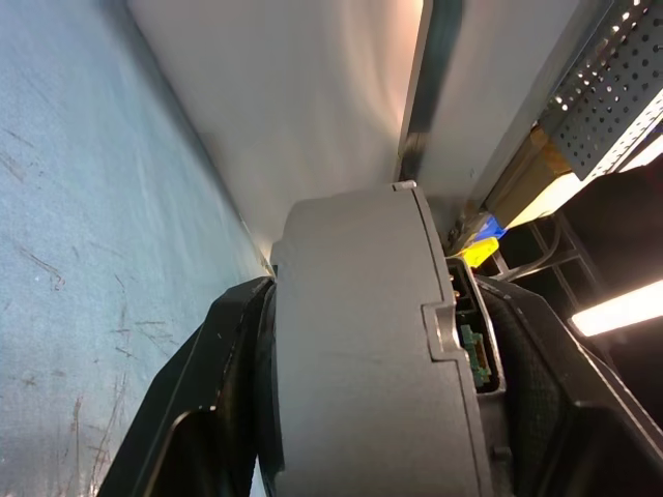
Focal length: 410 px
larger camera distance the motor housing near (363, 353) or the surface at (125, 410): The surface at (125, 410).
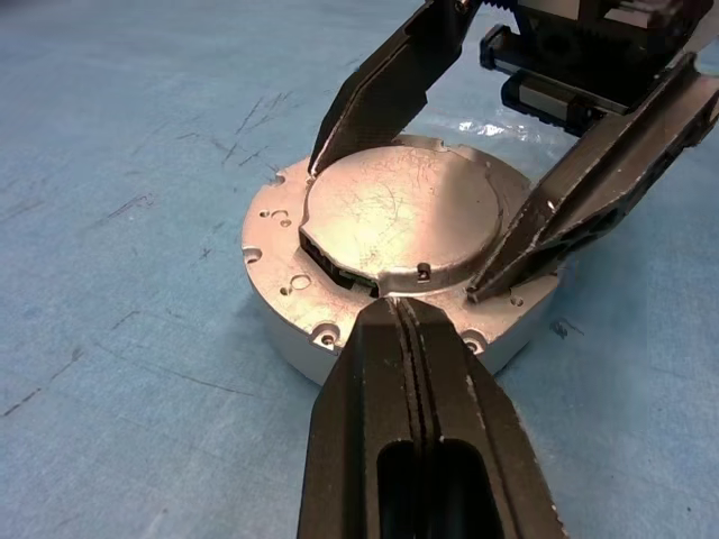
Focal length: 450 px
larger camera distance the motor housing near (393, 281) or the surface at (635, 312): The surface at (635, 312).
